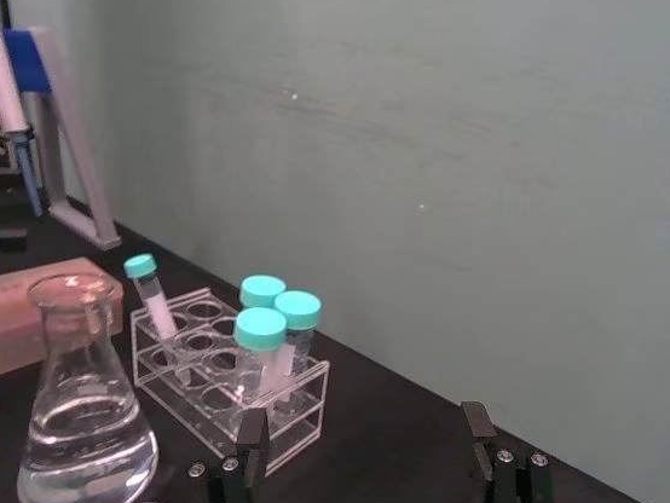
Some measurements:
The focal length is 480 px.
flask in frame:
Yes
